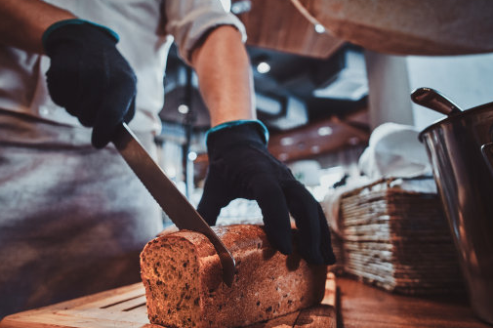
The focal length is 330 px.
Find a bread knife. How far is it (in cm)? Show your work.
Position in the image: (169, 195)
Edges: (116, 129), (233, 279)
Apparent size = √((233 − 116)² + (279 − 129)²) = 190 px
Actual size ≈ 19.5 cm
Distance from the camera = focal length × actual size ÷ apparent size = 330 × 19.5 ÷ 190 = 33.9 cm
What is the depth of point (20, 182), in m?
0.45
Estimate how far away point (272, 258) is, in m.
0.34
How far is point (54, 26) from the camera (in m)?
0.36
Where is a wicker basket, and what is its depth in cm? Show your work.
Position in the image: (398, 240)
Edges: (342, 195), (462, 291)
Apparent size = √((462 − 342)² + (291 − 195)²) = 154 px
Actual size ≈ 20.3 cm
Distance from the camera = focal length × actual size ÷ apparent size = 330 × 20.3 ÷ 154 = 43.5 cm
